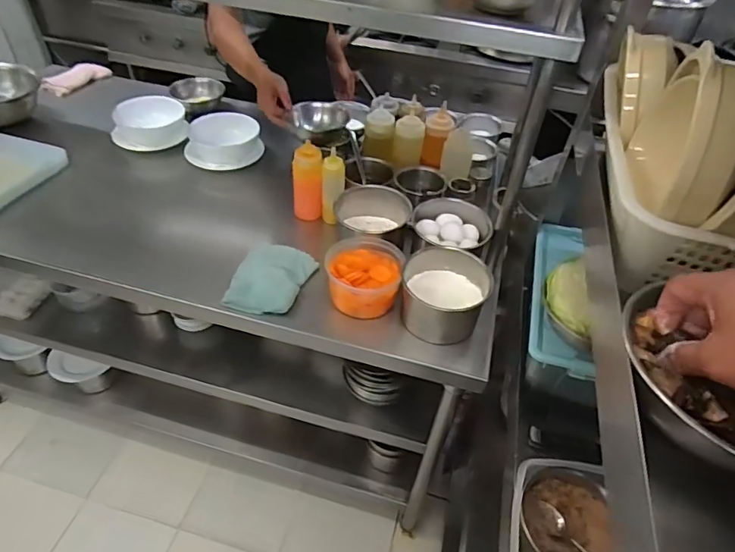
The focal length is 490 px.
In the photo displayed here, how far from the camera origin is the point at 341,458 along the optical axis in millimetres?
1685

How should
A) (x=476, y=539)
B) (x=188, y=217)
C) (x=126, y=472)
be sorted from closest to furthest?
(x=476, y=539), (x=188, y=217), (x=126, y=472)

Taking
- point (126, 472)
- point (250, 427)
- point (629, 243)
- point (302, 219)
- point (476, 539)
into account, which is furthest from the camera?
point (250, 427)

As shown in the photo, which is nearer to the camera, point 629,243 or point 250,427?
point 629,243

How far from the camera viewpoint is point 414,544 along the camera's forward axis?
1377 mm

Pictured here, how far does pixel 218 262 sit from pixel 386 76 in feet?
3.946

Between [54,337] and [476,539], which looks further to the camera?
[54,337]

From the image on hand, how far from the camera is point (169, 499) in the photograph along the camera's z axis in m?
1.456

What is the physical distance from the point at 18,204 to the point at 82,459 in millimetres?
940

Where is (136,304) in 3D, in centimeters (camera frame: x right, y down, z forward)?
(-61.1, 7.5, 129.5)

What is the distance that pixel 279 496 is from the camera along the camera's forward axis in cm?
145.2

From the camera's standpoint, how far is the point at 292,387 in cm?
141.5

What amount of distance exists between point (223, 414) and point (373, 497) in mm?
552

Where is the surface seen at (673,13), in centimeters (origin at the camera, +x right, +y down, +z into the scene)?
(104.6, -89.9, 167.8)

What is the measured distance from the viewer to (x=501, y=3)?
0.706 metres

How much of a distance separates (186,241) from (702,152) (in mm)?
1204

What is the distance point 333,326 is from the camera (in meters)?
0.954

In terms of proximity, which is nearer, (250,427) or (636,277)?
(636,277)

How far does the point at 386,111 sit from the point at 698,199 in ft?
2.694

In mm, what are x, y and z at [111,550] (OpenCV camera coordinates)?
(-737, 787, 1409)

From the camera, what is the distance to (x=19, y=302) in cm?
125.8

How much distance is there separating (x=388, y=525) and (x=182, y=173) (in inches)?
44.76

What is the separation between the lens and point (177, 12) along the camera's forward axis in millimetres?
2252
